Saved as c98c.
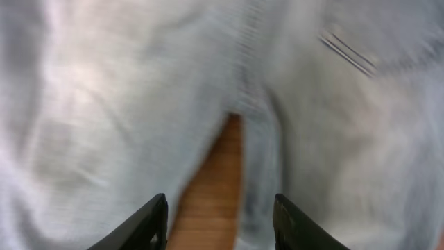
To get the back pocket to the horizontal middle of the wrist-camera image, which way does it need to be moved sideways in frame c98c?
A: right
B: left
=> B
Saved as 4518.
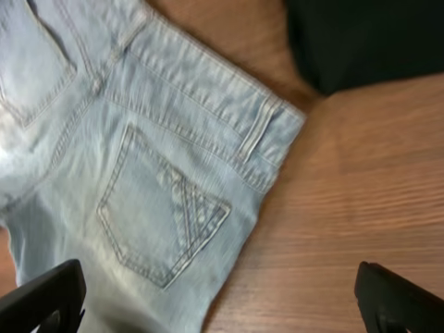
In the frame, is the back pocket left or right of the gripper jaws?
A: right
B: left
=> B
